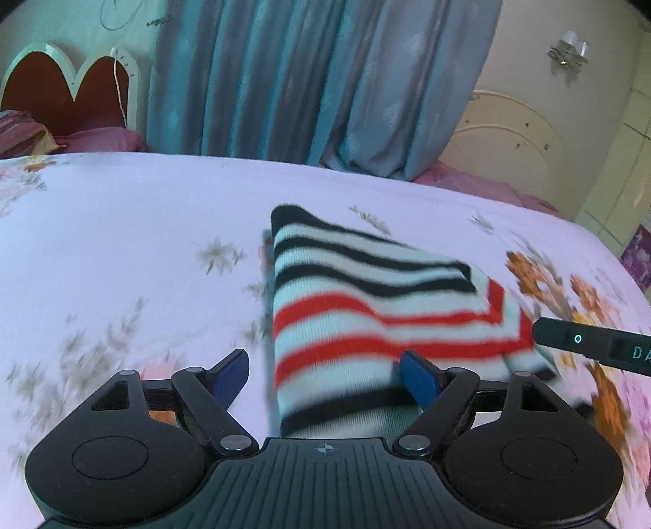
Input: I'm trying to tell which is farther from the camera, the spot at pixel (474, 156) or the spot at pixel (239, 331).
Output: the spot at pixel (474, 156)
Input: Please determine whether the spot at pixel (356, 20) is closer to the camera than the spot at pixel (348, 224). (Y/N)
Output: N
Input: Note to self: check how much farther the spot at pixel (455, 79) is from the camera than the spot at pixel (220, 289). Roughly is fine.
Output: 86 cm
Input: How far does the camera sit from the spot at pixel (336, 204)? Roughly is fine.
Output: 41 cm
